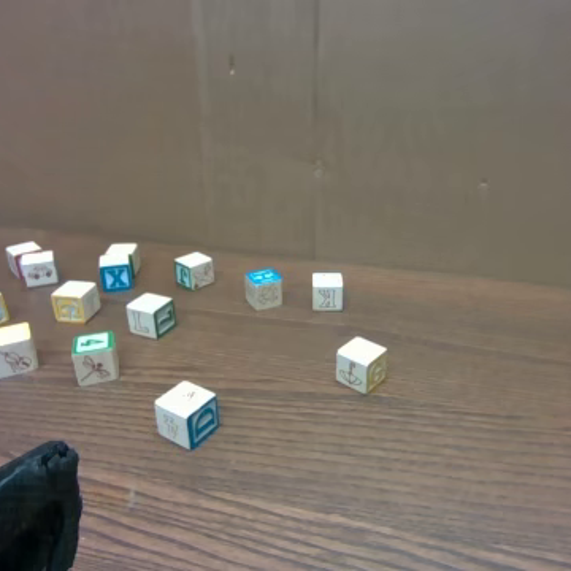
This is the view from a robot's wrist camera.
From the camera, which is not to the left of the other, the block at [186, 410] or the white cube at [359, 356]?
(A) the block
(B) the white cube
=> B
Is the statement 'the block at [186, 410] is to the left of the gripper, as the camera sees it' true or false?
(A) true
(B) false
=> A
